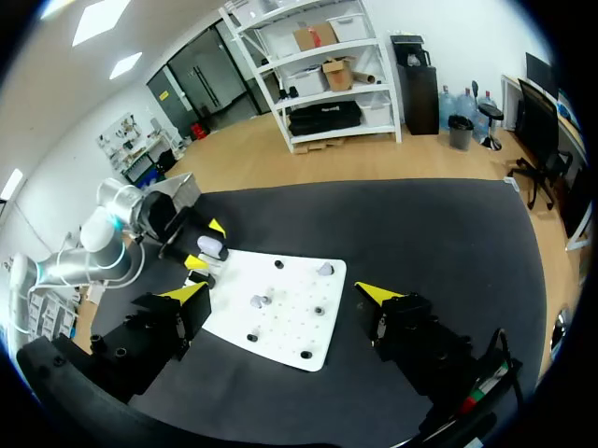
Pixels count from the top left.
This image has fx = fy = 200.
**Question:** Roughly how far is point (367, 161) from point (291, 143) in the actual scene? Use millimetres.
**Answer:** 859mm

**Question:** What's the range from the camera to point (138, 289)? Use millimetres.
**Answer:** 405mm

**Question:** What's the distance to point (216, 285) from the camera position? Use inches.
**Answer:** 12.8in

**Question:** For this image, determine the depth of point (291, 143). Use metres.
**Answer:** 2.022m

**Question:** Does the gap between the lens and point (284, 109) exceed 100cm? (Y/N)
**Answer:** Y

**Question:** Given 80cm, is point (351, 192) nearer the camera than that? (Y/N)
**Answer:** Y

